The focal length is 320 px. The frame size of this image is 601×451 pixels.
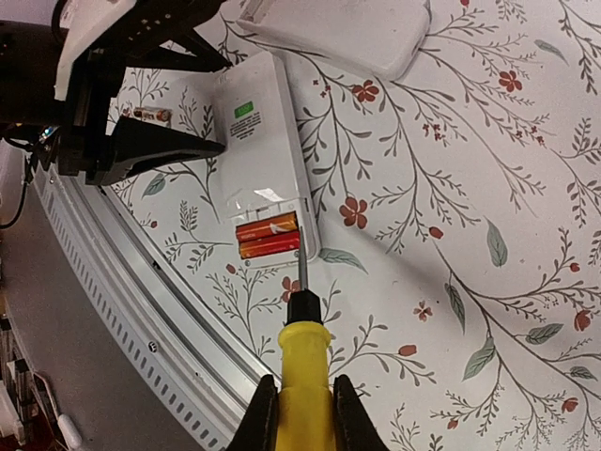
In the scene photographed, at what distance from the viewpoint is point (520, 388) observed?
142mm

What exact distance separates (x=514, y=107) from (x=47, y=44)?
247 millimetres

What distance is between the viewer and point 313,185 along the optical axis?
0.637 ft

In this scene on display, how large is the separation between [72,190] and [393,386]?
385 millimetres

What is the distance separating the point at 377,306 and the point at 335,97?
12.9 centimetres

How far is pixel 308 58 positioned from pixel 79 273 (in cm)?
33.2

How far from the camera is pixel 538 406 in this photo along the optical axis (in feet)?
0.446

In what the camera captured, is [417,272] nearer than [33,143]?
Yes

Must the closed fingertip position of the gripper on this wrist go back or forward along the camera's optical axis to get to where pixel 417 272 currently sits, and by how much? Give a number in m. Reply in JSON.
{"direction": "forward", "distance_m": 0.077}

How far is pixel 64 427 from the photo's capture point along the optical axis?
34.8cm

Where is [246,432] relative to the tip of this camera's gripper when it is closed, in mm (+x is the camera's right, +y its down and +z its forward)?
(-14, -5, -31)

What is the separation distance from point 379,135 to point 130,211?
0.225 metres

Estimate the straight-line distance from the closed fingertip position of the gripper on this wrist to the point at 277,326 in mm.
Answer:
114

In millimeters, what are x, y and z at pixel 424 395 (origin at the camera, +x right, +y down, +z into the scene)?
(75, 104, 166)

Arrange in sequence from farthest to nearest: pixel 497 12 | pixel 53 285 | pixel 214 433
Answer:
pixel 53 285 > pixel 214 433 > pixel 497 12

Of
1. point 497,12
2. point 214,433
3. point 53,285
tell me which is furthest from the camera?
point 53,285

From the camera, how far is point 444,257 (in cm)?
16.4

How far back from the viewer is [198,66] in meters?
0.202

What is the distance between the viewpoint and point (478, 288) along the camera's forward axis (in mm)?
156

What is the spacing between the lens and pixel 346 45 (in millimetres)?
166

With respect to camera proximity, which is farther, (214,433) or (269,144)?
(214,433)

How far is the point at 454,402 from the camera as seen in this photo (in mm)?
158

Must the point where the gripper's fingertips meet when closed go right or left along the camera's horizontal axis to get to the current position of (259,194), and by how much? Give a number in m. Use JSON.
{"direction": "left", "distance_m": 0.027}

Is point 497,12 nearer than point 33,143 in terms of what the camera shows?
Yes

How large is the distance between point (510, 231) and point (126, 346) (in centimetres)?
33.5

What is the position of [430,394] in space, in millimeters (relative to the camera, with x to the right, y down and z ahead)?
(78, 103, 165)

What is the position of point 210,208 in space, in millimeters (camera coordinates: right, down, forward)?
(-66, -11, 226)
